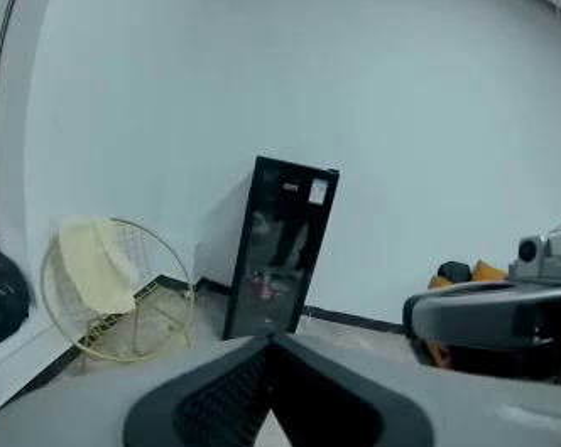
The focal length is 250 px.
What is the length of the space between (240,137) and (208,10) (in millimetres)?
893

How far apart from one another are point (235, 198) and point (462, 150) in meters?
1.492

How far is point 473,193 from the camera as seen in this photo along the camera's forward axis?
1461mm

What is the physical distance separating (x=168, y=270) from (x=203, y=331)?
0.504 metres

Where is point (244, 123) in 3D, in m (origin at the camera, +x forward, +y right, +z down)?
(1.490, -0.222, -0.614)

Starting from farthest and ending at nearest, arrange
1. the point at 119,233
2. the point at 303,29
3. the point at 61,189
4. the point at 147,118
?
the point at 303,29
the point at 147,118
the point at 119,233
the point at 61,189

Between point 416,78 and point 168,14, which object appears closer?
point 168,14

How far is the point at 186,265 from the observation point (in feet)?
5.417

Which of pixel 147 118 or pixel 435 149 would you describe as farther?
pixel 435 149

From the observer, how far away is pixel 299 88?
1.414 metres

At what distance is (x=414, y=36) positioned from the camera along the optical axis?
1.254 meters

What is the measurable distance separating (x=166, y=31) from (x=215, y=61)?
39.1 centimetres

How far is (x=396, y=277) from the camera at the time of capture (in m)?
1.660

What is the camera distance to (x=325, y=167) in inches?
59.91

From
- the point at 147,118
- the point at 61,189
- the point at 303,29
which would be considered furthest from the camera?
the point at 303,29

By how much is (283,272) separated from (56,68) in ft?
4.090

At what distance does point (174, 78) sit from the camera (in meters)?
1.285

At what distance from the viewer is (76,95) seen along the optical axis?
69.7 centimetres

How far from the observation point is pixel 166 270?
5.444 ft

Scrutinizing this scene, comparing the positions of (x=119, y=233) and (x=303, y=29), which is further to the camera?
(x=303, y=29)

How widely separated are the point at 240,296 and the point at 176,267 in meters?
0.594

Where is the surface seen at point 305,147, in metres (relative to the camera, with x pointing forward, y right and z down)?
(1.501, 0.150, -0.461)

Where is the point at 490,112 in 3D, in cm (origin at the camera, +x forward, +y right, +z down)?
(131.3, 137.9, -70.9)
